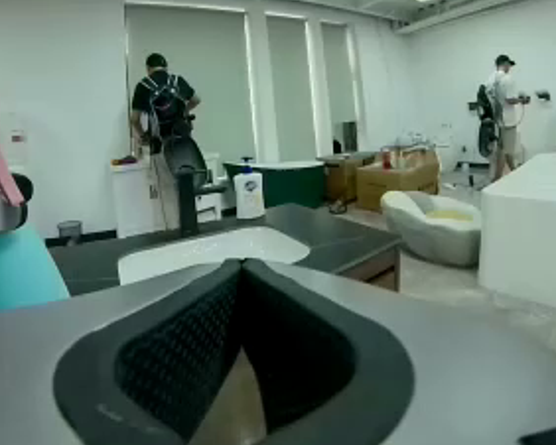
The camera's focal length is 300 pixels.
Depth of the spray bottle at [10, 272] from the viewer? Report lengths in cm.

Depth: 17.1 cm.

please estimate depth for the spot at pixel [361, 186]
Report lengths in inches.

It's 132.2 in away.

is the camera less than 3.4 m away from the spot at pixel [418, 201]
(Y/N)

Y

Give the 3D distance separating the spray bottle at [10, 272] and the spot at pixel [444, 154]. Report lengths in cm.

That's roughly 526.6 cm.

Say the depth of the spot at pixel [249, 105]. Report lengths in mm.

Roughly 3509 mm from the viewpoint.

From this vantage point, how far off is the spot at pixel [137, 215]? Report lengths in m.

2.694 m.

